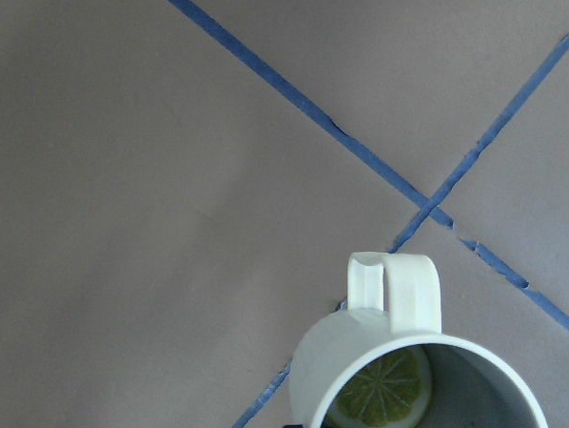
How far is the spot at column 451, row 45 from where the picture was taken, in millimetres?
334mm.
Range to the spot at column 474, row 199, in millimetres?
368mm.
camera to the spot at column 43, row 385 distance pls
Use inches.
14.2in.
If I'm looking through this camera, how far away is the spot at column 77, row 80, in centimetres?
30.7cm.
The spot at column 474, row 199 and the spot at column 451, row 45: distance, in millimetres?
124mm.
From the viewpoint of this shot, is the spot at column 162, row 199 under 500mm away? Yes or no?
Yes.
